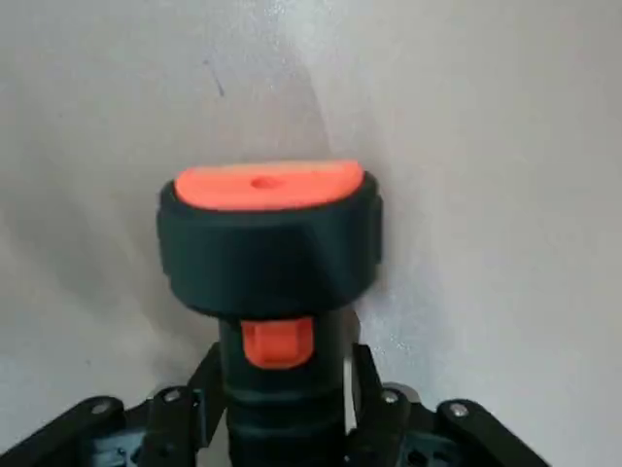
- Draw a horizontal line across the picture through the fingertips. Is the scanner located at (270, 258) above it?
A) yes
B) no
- A
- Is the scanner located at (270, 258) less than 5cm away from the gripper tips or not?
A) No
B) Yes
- A
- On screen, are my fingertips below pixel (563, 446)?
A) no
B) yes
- A
